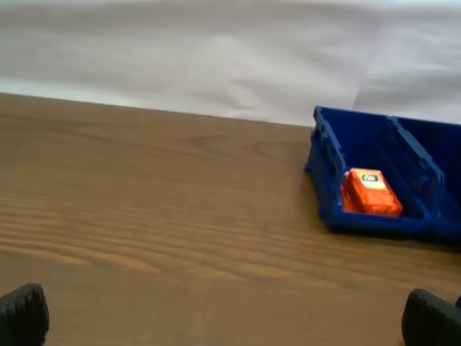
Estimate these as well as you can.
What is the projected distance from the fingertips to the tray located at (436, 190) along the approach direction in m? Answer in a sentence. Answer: That'd be 0.253 m.
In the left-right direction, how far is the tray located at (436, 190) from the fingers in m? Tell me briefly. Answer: About 0.196 m to the right.
